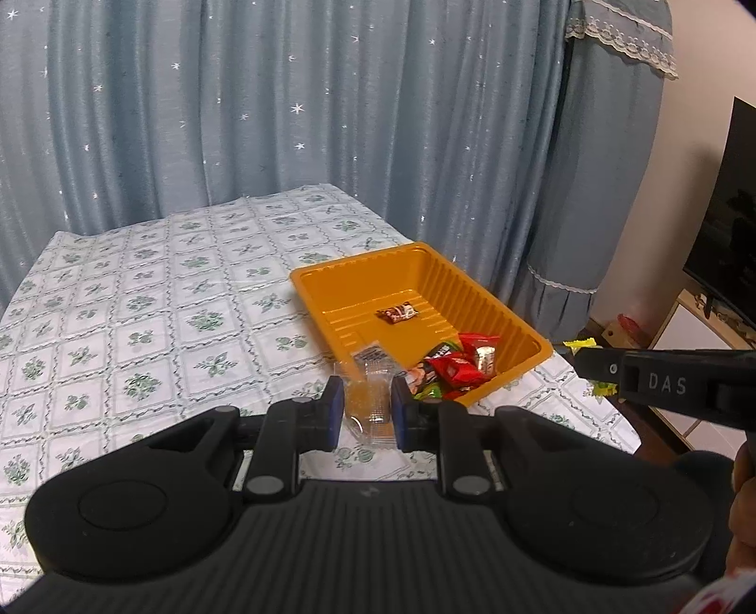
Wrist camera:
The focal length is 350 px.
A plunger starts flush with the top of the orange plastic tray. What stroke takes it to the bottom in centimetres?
6.5 cm
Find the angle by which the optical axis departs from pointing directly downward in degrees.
52°
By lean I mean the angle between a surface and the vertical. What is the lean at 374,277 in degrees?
17°
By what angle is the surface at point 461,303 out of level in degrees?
75°
